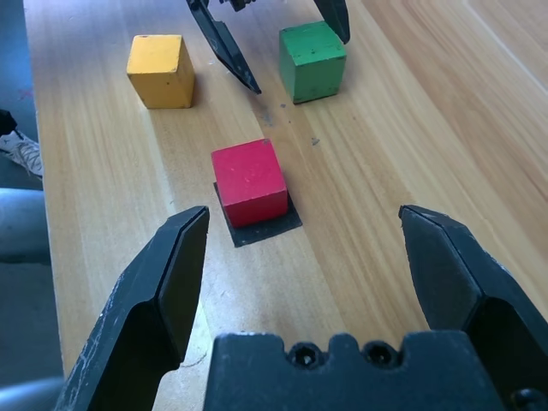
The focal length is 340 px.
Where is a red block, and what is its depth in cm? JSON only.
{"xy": [252, 187], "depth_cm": 21.5}
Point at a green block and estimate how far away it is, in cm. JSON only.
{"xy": [312, 55], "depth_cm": 25.2}
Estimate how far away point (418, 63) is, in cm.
29.5
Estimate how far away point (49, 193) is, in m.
0.27
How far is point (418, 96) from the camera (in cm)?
28.1
